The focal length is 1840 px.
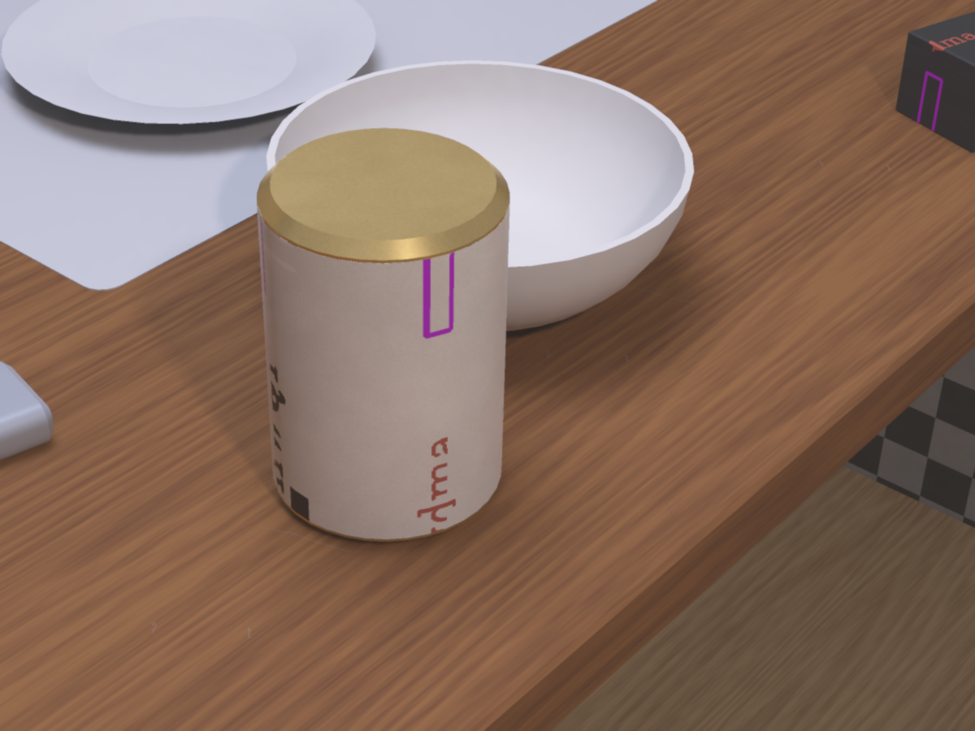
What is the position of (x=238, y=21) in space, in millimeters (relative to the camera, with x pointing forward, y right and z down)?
(869, -118, -163)

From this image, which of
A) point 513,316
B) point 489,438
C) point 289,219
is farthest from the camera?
point 513,316

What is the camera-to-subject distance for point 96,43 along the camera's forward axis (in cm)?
84.5

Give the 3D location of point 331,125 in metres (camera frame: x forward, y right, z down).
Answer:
(0.711, -0.060, -0.093)

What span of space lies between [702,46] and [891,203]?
0.158m

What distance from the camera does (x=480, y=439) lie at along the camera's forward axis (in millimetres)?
562

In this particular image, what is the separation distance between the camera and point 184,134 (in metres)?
0.785

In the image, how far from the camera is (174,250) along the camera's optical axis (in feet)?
2.325

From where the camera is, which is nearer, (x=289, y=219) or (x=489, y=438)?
(x=289, y=219)

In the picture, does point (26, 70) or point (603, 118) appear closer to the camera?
point (603, 118)

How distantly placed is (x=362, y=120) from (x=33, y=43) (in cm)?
19.3

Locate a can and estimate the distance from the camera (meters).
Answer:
(385, 330), 0.521 meters

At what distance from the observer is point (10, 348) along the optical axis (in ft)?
2.146

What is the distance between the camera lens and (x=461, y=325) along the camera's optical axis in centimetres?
53.0

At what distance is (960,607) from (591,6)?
1146 millimetres

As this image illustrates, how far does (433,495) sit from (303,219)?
0.322 ft

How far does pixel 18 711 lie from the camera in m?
0.510

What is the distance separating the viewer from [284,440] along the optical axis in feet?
1.849
